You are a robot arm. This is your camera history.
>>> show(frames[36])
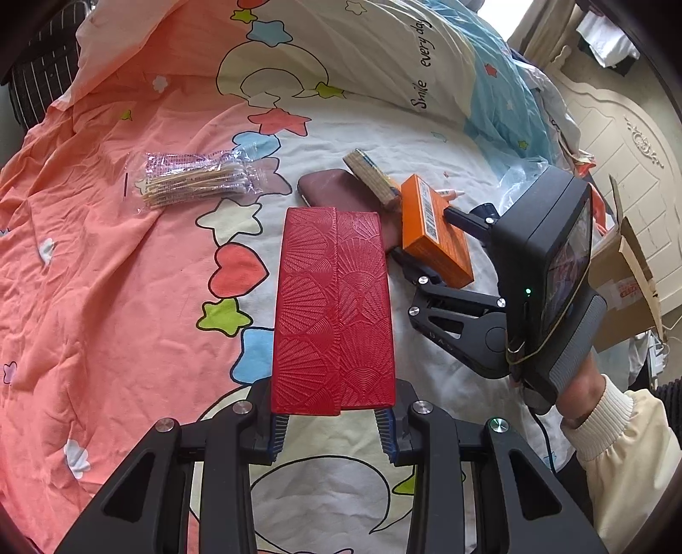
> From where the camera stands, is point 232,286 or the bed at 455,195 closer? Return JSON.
{"answer": "point 232,286"}
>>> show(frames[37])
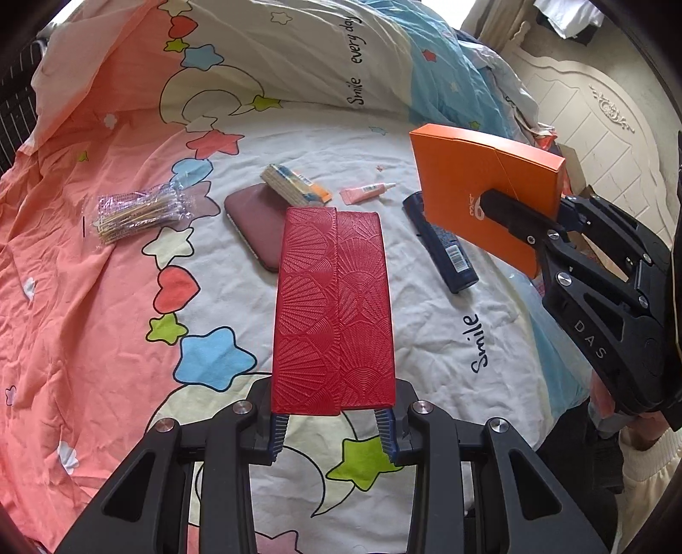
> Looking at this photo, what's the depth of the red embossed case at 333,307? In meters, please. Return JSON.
{"answer_m": 0.073}
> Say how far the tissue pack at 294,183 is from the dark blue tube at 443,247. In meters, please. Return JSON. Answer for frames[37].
{"answer_m": 0.180}
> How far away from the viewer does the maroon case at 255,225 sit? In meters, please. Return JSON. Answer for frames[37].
{"answer_m": 0.242}
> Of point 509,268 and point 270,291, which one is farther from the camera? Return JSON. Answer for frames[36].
{"answer": "point 270,291"}
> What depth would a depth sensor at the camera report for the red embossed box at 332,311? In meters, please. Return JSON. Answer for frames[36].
{"answer_m": 0.072}
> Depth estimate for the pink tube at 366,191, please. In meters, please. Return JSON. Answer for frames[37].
{"answer_m": 0.307}
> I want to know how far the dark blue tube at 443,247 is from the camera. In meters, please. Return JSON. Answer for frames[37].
{"answer_m": 0.281}
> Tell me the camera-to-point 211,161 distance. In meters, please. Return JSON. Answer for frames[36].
{"answer_m": 0.205}
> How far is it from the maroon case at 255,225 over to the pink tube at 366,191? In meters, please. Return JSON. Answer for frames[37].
{"answer_m": 0.146}
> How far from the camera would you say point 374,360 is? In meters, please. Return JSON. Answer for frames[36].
{"answer_m": 0.068}
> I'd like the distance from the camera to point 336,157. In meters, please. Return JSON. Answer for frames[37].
{"answer_m": 0.338}
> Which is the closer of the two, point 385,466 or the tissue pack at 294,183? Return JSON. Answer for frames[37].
{"answer": "point 385,466"}
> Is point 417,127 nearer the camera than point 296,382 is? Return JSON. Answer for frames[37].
{"answer": false}
